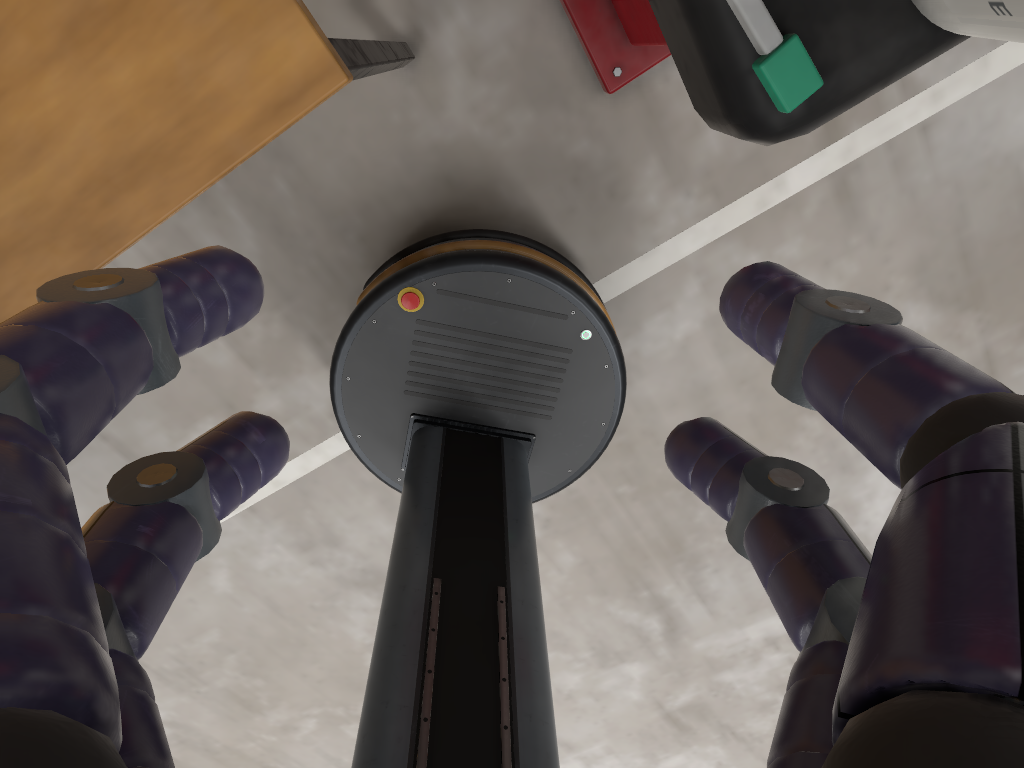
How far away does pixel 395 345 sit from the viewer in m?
1.125

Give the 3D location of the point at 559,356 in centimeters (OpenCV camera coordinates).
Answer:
(9.1, -5.3, 115.0)

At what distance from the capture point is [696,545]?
5.808 ft

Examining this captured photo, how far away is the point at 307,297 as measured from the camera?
1.344 metres

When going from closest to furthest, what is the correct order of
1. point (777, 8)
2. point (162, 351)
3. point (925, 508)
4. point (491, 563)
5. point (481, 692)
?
point (925, 508), point (162, 351), point (777, 8), point (481, 692), point (491, 563)

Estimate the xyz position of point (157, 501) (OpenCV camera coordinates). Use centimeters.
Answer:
(-7.4, 2.4, 12.4)

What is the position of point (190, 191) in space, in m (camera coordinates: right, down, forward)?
(-0.278, -0.167, 0.518)

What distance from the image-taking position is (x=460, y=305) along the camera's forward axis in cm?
109.1

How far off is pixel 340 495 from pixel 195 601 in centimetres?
62.4

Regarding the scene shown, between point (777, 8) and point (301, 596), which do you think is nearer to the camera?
point (777, 8)

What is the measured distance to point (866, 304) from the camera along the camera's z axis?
11.7 centimetres

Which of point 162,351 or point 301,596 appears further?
point 301,596

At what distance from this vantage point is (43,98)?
1.571 feet

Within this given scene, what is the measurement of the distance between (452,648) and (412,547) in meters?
0.180

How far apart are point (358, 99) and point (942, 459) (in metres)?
1.263

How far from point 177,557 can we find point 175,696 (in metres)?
2.400

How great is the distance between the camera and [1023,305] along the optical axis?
1427 mm

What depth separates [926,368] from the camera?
93 mm

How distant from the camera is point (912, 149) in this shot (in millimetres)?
1241

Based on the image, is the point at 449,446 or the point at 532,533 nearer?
the point at 532,533

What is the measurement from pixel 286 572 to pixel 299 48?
63.07 inches

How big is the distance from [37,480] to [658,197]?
4.327ft

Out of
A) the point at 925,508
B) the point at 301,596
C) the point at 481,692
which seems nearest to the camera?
the point at 925,508
